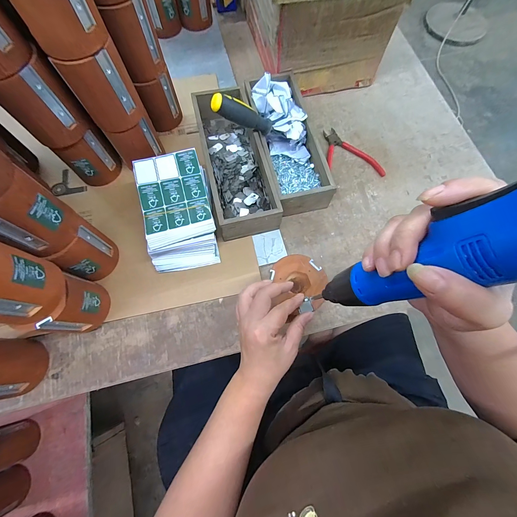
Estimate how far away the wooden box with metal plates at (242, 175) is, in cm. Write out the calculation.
Opposite edges: (217, 91), (245, 237)
Real size ~ 27.1 cm
Size in pixels = sqrt((245 - 217)**2 + (237 - 91)**2) = 149 px
Focal length ~ 250 px
Distance from the camera = focal length * real size / size in pixels = 250 * 27.1 / 149 = 45.5 cm
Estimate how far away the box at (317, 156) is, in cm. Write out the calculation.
Opposite edges: (274, 75), (316, 210)
Real size ~ 26.6 cm
Size in pixels = sqrt((316 - 274)**2 + (210 - 75)**2) = 141 px
Distance from the camera = focal length * real size / size in pixels = 250 * 26.6 / 141 = 47.2 cm
